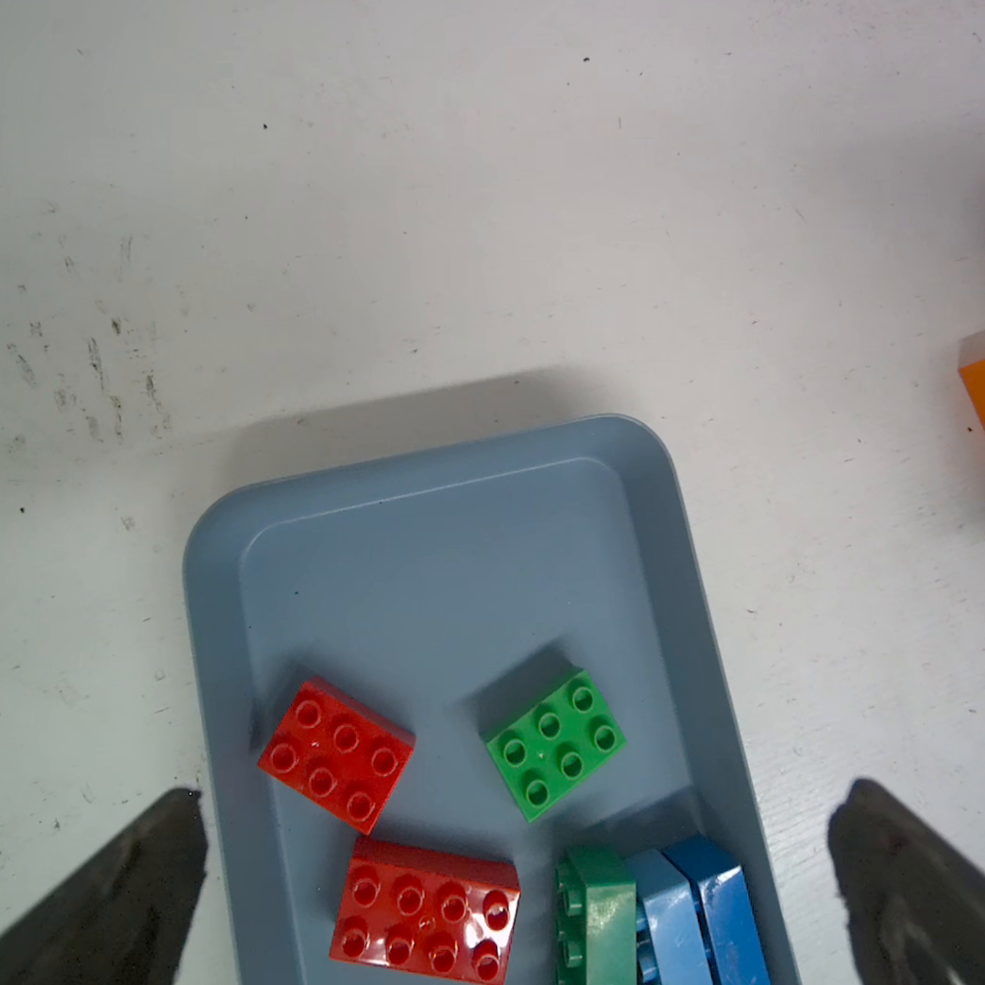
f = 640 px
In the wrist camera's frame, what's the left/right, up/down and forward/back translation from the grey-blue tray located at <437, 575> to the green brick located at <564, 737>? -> 5.2 centimetres to the right, 5.5 centimetres down, 2.3 centimetres back
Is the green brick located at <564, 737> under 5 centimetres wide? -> yes
